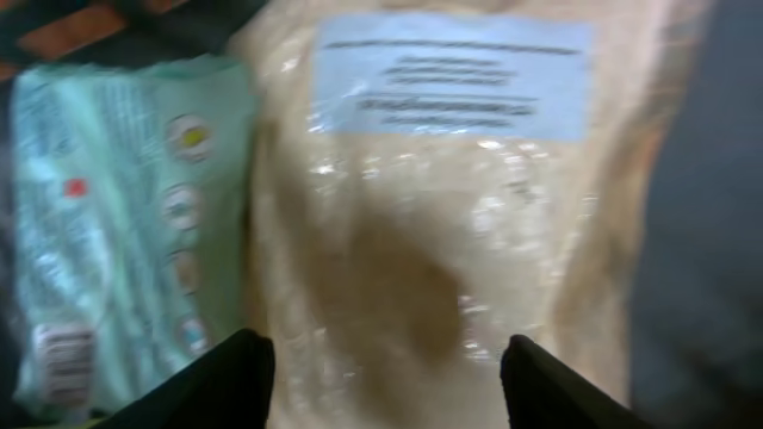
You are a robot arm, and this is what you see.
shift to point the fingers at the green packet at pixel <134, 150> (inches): 3 to the left and 2 up
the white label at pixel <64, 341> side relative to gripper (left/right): left
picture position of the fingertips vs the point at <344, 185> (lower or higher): lower
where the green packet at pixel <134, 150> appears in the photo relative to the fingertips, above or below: above
